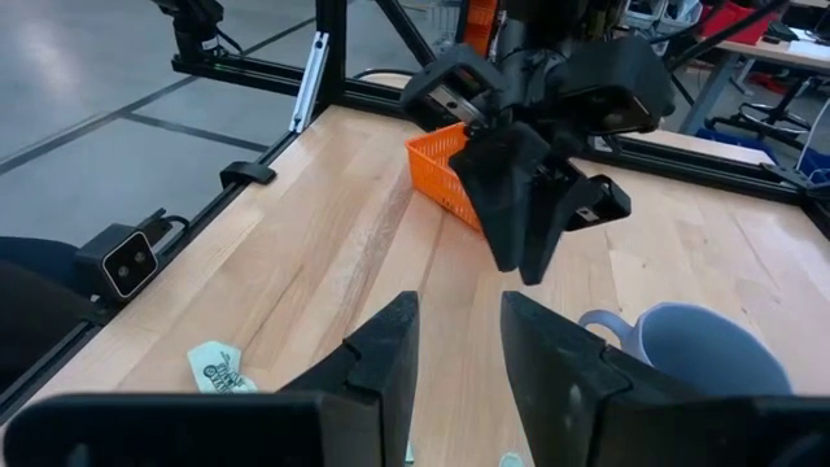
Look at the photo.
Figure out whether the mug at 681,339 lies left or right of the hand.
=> right
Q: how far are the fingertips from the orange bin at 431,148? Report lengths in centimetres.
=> 42.7 cm
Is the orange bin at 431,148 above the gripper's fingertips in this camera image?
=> yes
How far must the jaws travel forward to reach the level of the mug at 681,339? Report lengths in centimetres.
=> 14.5 cm
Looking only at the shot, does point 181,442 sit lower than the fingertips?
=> yes
